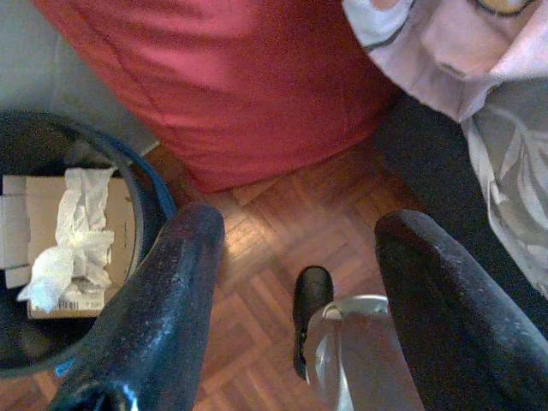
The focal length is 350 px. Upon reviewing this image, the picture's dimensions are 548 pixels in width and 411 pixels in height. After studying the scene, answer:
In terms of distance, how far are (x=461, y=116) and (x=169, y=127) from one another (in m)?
0.311

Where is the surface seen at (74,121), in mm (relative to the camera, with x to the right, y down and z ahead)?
(-249, -103, 426)

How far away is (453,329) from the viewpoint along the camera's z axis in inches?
2.51

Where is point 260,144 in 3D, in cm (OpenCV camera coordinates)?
(-2.0, -8.5, 49.4)

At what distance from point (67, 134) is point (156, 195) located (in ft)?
0.456

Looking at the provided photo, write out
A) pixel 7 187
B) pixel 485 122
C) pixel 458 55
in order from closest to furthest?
pixel 458 55 < pixel 485 122 < pixel 7 187

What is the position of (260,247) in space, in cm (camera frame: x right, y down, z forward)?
(-2.7, 8.3, 65.6)

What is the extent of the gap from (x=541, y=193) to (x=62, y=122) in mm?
550

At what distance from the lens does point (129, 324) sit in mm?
57

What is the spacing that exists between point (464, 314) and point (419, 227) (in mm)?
28

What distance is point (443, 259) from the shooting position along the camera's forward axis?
72mm

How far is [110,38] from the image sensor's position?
0.251 metres

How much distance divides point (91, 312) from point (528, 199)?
0.581m

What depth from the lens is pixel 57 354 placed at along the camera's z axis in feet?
1.235

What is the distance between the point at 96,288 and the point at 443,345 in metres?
0.546

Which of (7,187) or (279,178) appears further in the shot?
(279,178)

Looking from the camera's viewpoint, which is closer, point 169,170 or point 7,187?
point 7,187

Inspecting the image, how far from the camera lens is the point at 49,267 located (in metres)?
0.514

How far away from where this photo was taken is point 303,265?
25.48 inches

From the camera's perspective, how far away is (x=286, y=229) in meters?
0.659

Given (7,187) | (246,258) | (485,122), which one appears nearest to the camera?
(485,122)

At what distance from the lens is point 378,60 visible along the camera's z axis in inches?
12.45
